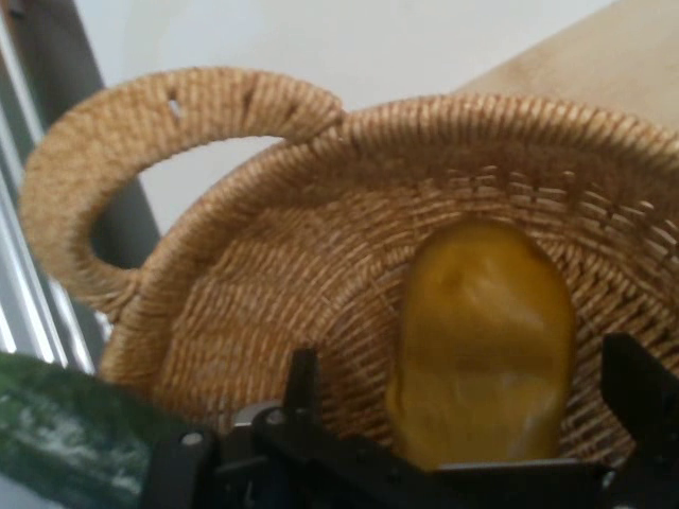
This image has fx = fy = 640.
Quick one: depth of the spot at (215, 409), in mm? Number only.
270
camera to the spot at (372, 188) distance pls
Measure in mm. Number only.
227
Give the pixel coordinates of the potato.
(482, 340)
